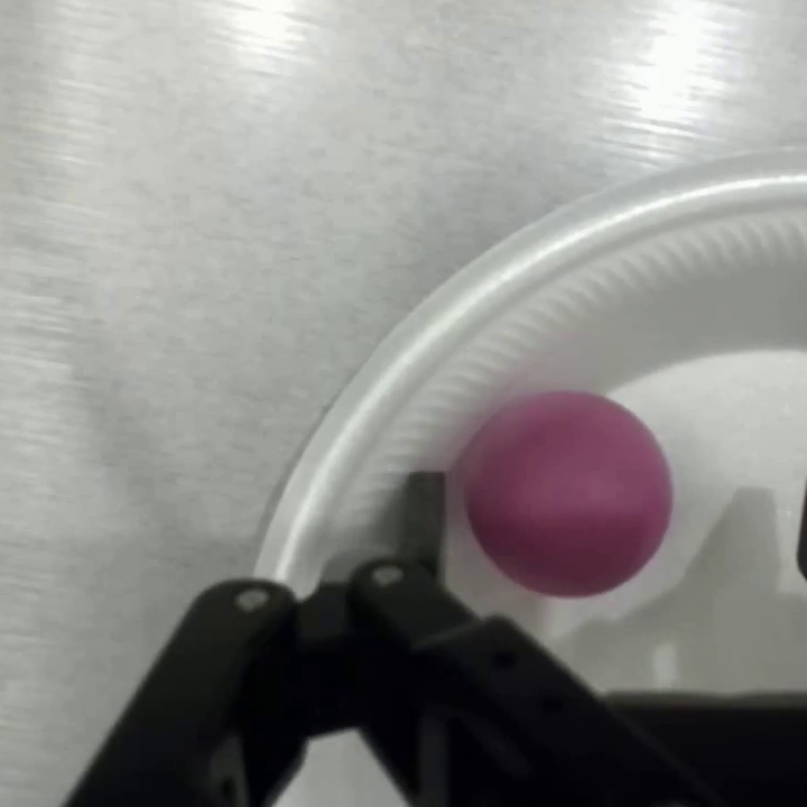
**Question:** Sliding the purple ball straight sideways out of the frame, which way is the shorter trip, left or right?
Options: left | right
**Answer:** right

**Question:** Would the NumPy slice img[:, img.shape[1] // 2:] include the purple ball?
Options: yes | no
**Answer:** yes

